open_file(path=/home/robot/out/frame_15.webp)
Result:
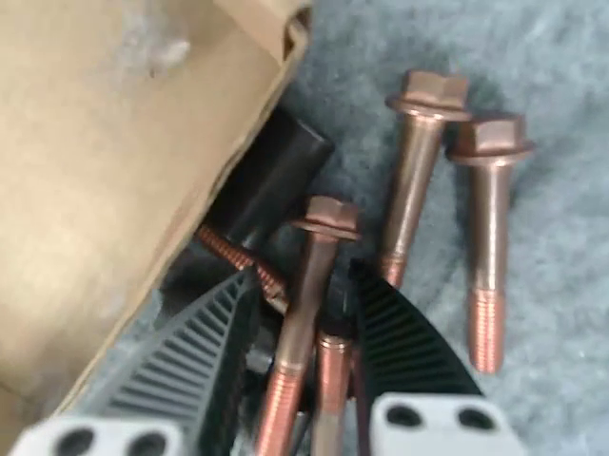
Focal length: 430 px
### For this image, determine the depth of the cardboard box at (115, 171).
4.6 inches

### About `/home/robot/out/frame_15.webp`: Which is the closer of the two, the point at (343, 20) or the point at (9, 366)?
the point at (343, 20)

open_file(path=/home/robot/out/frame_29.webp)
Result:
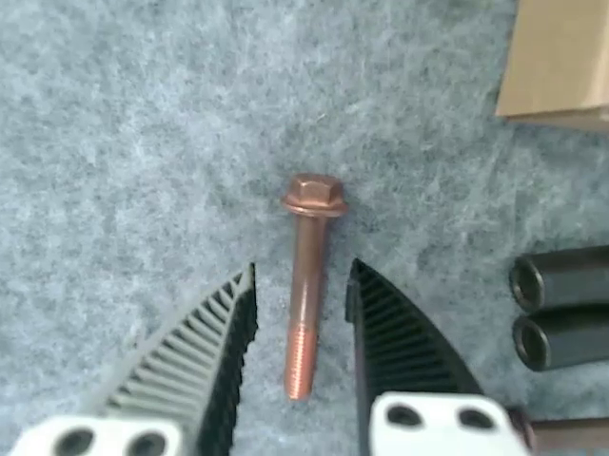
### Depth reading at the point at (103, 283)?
5.3 inches

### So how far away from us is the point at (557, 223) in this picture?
5.3 inches

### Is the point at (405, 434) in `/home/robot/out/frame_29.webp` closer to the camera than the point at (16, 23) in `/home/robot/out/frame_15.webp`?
yes

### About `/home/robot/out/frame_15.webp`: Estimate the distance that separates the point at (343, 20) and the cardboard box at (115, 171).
2.8 inches

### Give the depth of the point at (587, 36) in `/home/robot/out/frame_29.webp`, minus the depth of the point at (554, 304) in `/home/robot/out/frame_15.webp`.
-1.3 inches

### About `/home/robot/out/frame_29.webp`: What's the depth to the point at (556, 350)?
5.1 inches

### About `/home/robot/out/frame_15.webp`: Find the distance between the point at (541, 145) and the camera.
4.4 inches

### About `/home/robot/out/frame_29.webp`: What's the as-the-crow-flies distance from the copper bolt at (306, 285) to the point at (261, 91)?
2.3 inches

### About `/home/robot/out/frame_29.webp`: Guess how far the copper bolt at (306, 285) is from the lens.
5.1 inches

